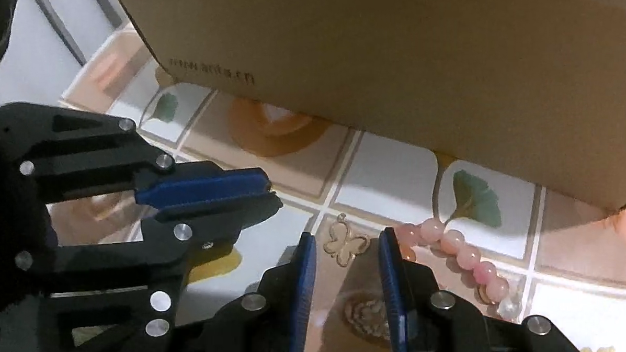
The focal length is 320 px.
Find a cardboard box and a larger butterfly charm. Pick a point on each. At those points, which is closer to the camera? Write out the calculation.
Cardboard box: pixel (492, 14), depth: about 7.7 cm
Larger butterfly charm: pixel (343, 246), depth: about 13.1 cm
Comparison: 7.7 < 13.1
Closer to the camera: cardboard box
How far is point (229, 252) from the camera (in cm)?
13.2
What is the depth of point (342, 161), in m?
0.152
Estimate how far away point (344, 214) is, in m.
0.139
